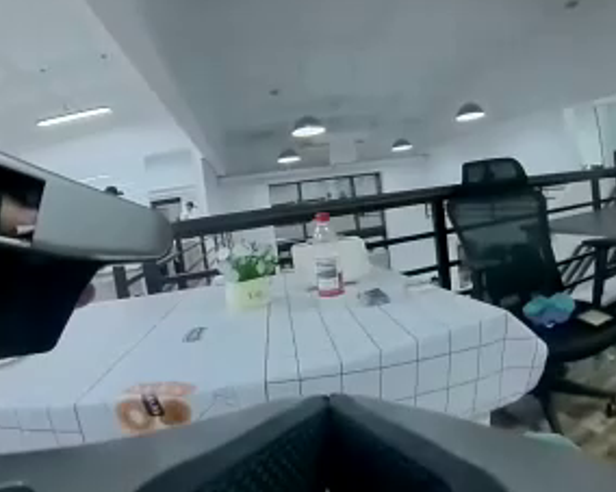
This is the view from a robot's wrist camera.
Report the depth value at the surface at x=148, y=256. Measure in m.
0.151 m
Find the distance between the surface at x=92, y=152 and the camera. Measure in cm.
454.4 cm
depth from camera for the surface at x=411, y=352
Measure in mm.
498 mm
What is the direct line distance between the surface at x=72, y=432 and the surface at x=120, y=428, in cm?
8.0 cm
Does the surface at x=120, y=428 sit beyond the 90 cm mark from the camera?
no
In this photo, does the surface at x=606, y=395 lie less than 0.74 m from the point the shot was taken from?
no
